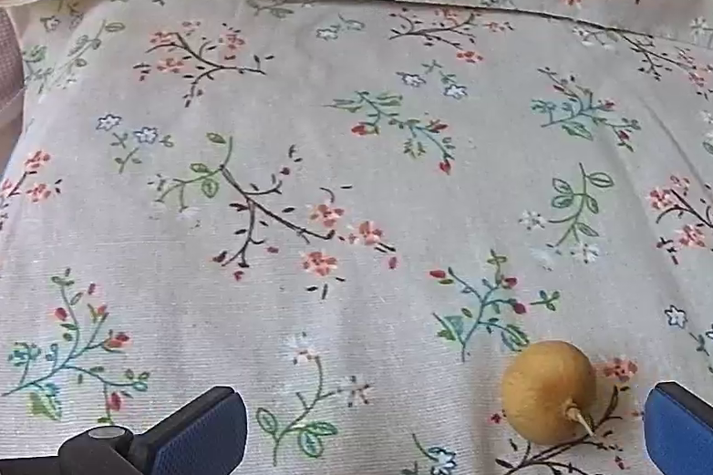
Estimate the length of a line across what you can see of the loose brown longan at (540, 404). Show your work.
Physical size ~ 2.9 cm
Edges: (513, 428), (590, 361)
Size in the image = sqrt((590 - 513)**2 + (428 - 361)**2) = 102 px
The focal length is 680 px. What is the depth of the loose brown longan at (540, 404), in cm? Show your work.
Depth = focal length * physical size / size in the image = 680 * 2.9 / 102 = 19.3 cm
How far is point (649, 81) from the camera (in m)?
0.33
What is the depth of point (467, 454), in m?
0.19
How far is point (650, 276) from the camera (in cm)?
24.5
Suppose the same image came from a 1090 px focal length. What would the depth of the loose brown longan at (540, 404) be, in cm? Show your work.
Depth = focal length * physical size / size in the image = 1090 * 2.9 / 102 = 31.0 cm
